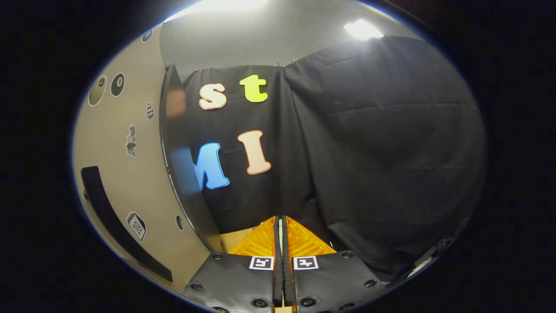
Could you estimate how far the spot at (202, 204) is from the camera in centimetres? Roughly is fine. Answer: 49cm or so.
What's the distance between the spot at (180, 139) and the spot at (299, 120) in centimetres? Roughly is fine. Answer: ~74cm
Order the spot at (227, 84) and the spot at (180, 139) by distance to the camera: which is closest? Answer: The spot at (180, 139), it seems.
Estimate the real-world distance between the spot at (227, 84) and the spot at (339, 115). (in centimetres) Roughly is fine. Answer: Looks like 76cm.
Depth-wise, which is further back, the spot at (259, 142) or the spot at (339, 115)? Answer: The spot at (259, 142) is farther.
